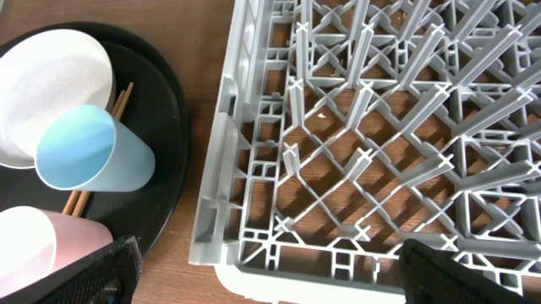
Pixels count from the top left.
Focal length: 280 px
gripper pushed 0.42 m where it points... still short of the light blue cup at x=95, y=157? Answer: No
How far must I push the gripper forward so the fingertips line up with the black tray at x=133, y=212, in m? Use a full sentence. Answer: The axial distance from the jaws to the black tray at x=133, y=212 is 0.171 m.
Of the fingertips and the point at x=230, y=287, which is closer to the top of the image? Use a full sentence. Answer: The fingertips are closer to the top edge than the point at x=230, y=287.
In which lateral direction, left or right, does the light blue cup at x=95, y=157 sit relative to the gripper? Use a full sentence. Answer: To reach the light blue cup at x=95, y=157, the hand has to go left.
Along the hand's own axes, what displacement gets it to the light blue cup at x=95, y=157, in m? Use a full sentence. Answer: The hand-frame displacement from the fingertips to the light blue cup at x=95, y=157 is 0.181 m to the left, 0.052 m down and 0.182 m forward.
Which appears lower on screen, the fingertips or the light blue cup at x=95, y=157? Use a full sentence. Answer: In the camera image, the fingertips appear lower than the light blue cup at x=95, y=157.
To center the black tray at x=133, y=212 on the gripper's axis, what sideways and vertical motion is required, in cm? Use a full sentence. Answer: In gripper coordinates, pointing the fingers straight at the black tray at x=133, y=212 calls for a shift of 14.8 cm to the left and 11.4 cm down.
